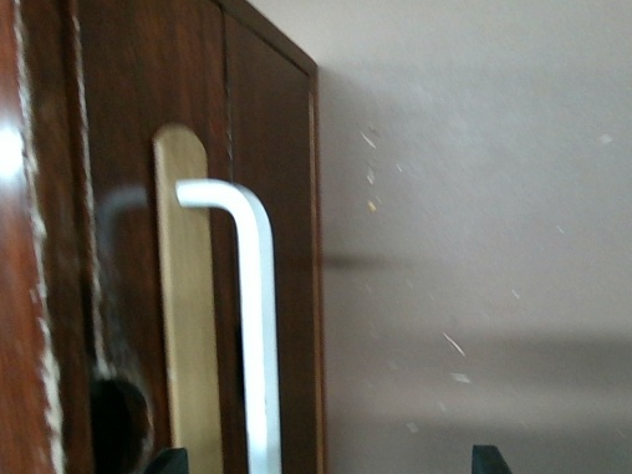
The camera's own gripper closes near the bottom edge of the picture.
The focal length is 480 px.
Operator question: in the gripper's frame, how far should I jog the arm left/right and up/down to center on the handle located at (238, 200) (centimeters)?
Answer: 3.3 centimeters to the left and 9.0 centimeters up
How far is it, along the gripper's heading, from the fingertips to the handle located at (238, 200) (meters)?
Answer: 0.011 meters
